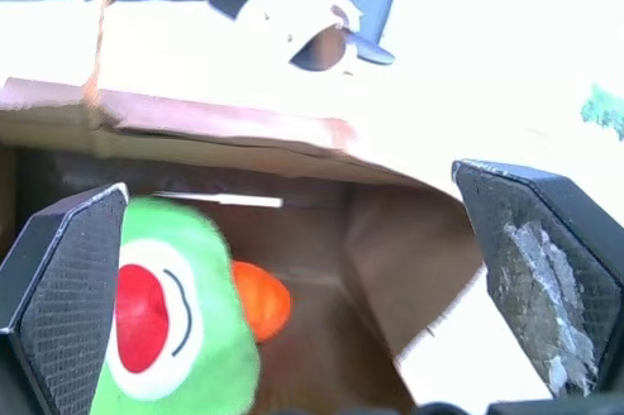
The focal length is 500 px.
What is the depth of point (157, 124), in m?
0.144
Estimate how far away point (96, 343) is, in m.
0.083
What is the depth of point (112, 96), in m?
0.137
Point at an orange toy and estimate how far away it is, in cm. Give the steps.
Pixel: (261, 301)
Opposite edges: (254, 265), (276, 333)
Apparent size = sqrt((276 - 254)^2 + (333 - 265)^2) = 71 px
Actual size: about 3.5 cm
Depth = focal length * actual size / apparent size = 500 * 3.5 / 71 = 24.6 cm
